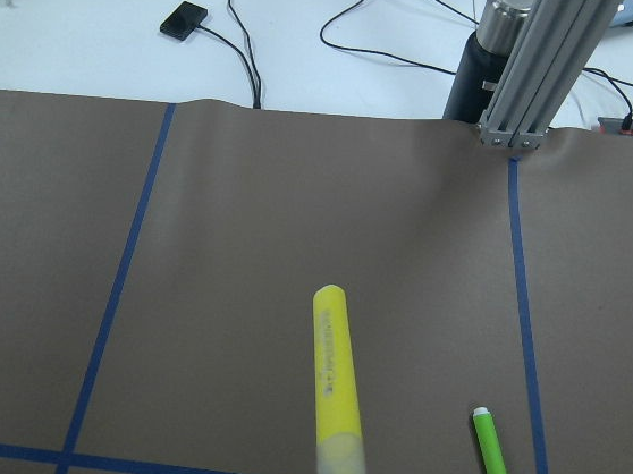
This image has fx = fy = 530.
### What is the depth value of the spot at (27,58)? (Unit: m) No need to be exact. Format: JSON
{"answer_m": 0.81}

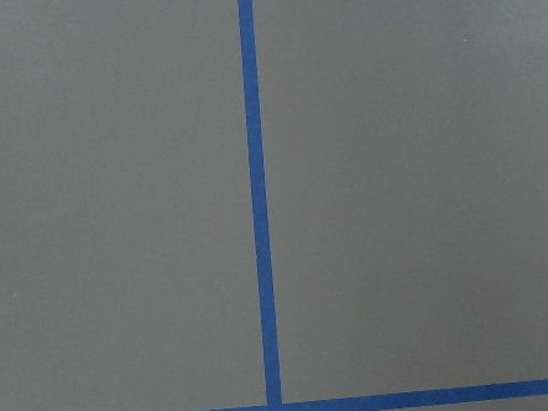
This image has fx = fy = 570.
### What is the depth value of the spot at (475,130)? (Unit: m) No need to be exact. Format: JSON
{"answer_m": 0.40}

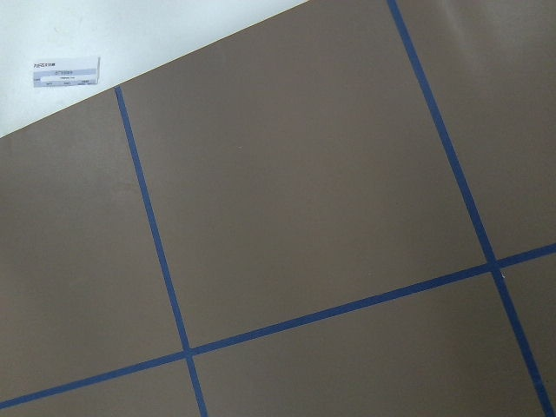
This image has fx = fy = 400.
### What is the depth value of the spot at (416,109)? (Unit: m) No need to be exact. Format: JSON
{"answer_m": 0.51}

